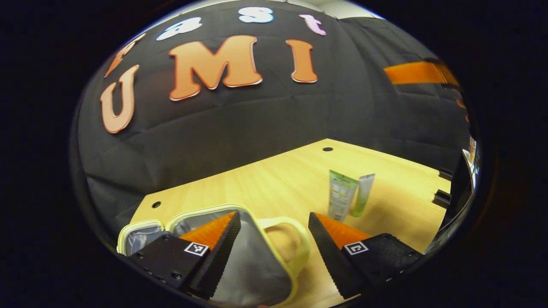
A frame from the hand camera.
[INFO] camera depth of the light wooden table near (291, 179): 19.0 in.
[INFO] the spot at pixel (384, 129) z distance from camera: 29.0 in.
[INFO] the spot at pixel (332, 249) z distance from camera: 2.7 in.
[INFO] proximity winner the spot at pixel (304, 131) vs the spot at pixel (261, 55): The spot at pixel (261, 55).
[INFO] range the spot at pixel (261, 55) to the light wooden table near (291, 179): 23.7 in.
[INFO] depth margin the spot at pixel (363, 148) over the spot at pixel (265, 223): 14.5 in.
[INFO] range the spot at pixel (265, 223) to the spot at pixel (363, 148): 25.6 in.
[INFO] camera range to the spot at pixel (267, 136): 25.2 in.
